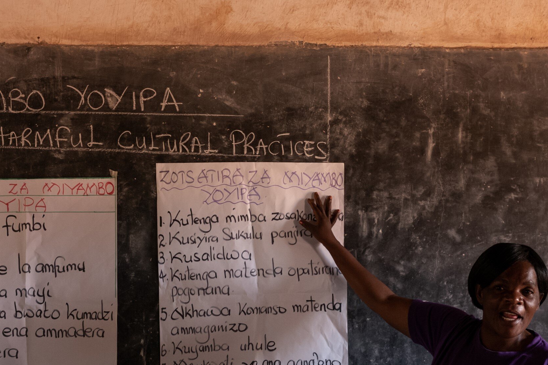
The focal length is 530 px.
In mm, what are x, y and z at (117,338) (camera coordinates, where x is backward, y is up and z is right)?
(-2417, -757, -759)

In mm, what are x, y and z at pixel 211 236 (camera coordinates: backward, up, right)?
(-2522, -265, -305)

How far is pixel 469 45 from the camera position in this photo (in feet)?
9.31

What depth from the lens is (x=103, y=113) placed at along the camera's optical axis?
2511 mm

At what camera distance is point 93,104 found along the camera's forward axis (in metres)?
2.51

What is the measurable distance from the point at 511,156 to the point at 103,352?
7.25ft

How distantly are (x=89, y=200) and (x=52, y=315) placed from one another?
0.59 m

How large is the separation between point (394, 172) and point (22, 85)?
1.86 m

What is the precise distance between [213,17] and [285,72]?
0.45 meters

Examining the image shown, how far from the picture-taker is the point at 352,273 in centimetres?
250

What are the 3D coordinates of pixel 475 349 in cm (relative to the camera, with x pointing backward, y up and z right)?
(-205, -63, 74)

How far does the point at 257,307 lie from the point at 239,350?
0.23 meters

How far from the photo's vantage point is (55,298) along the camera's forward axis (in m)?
2.38

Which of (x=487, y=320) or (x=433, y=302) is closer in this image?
(x=487, y=320)

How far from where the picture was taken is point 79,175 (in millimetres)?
2461

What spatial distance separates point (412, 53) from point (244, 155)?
966 mm

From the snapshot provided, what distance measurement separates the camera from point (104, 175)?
8.14 ft

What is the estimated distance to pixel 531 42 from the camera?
114 inches

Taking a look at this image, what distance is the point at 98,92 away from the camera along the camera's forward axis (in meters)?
2.52

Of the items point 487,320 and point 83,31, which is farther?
point 83,31
